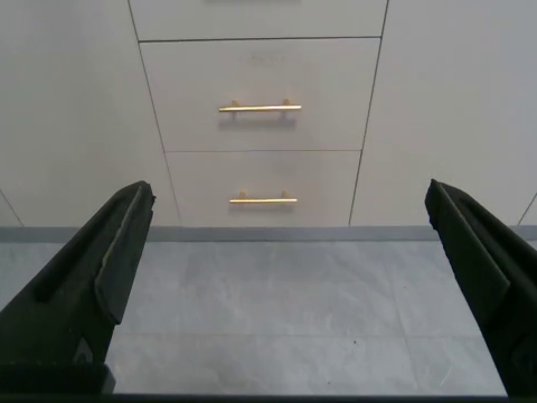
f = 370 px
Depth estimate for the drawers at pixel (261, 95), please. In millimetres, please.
706 mm.
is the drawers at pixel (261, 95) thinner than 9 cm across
No.
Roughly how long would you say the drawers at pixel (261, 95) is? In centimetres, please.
41.3 cm.
